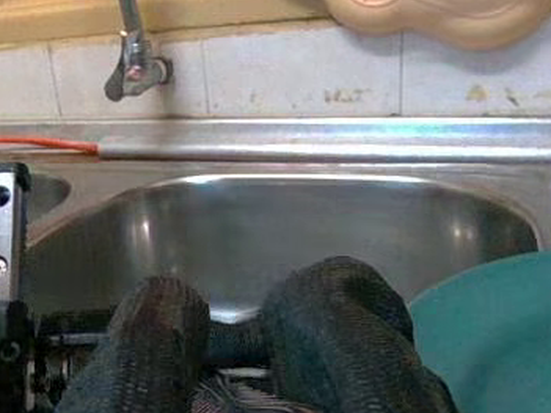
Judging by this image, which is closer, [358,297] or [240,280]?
[358,297]

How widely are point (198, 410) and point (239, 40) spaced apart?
56.3cm

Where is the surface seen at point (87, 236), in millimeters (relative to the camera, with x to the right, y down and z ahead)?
(-161, 26, 524)

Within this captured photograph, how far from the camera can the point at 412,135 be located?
0.568m

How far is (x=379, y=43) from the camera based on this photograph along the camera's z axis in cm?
57.5

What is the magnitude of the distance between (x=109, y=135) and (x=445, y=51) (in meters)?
0.343

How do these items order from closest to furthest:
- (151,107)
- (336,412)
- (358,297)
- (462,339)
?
1. (336,412)
2. (358,297)
3. (462,339)
4. (151,107)

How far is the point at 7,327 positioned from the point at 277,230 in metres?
0.424

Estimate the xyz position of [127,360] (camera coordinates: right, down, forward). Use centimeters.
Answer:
(-1.7, 1.8, 7.0)

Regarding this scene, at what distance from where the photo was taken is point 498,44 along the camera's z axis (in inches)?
20.85

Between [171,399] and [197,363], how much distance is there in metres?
0.016

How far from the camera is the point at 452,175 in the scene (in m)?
0.509

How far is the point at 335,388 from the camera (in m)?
0.070

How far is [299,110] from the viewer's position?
2.034 feet

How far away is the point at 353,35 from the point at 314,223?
17.3 cm

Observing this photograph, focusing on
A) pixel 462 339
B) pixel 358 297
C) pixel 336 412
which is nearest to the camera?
pixel 336 412

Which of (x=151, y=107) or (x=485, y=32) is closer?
(x=485, y=32)

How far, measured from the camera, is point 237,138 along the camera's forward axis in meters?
0.618

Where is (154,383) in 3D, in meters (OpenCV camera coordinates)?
(-0.013, 0.019, 0.067)

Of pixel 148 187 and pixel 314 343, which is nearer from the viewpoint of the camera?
pixel 314 343

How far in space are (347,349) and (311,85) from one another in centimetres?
55.0

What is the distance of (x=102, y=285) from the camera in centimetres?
54.0

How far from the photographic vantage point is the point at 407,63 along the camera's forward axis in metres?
0.573
